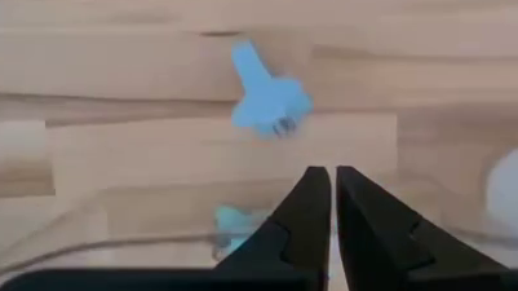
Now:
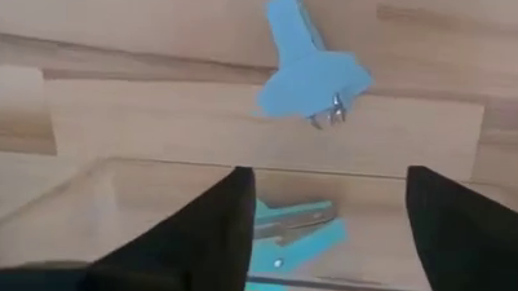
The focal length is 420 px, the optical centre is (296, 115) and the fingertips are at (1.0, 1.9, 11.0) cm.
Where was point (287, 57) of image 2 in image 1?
[251, 86]
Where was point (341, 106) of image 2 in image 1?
[293, 121]
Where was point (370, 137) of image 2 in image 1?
[316, 145]
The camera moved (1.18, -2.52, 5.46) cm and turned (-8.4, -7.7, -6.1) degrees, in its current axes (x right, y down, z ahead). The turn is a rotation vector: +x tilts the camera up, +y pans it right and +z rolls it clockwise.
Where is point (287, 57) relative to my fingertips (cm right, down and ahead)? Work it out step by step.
Match in image 1: (251, 86)
Lens distortion: small
With the camera's turn undone = (251, 86) rotated by (8.4, 7.7, 6.1) degrees = (314, 22)
Parallax in y = 22 − 57 = -35 px
Pixels from centre = 22 − 115 = -93 px
Depth = (focal length × move down − pixels from centre × move ahead) ÷ parallax = (420 × (-2.52) − (-93) × 5.46) ÷ (-35) = (-1058.4 − (-507.78)) ÷ (-35) = -550.62 ÷ (-35) = 15.7 cm
Right of the camera = (x − centre x) × depth ÷ focal length = (287 − 296) × 15.7 ÷ 420 = -0.3 cm
Down from the camera = (y − centre y) × depth ÷ focal length = (57 − 115) × 15.7 ÷ 420 = -2.2 cm
From the fingertips = (right, down, depth) − fingertips = (-0.3, -2.2, 15.7) − (1.0, 1.9, 11.0) = (-1.3, -4.1, 4.7) cm
Between the fingers? no
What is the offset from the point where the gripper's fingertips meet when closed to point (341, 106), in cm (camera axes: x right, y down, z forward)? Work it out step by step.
Match in image 1: (293, 121)
Lens distortion: small
With the camera's turn undone = (293, 121) rotated by (8.4, 7.7, 6.1) degrees = (353, 62)
Parallax in y = 62 − 106 = -44 px
Pixels from centre = 62 − 115 = -53 px
Depth = (focal length × move down − pixels from centre × move ahead) ÷ parallax = (420 × (-2.52) − (-53) × 5.46) ÷ (-44) = (-1058.4 − (-289.38)) ÷ (-44) = -769.02 ÷ (-44) = 17.5 cm
Right of the camera = (x − centre x) × depth ÷ focal length = (341 − 296) × 17.5 ÷ 420 = 1.9 cm
Down from the camera = (y − centre y) × depth ÷ focal length = (106 − 115) × 17.5 ÷ 420 = -0.4 cm
From the fingertips = (right, down, depth) − fingertips = (1.9, -0.4, 17.5) − (1.0, 1.9, 11.0) = (0.9, -2.3, 6.5) cm
Between the fingers? no
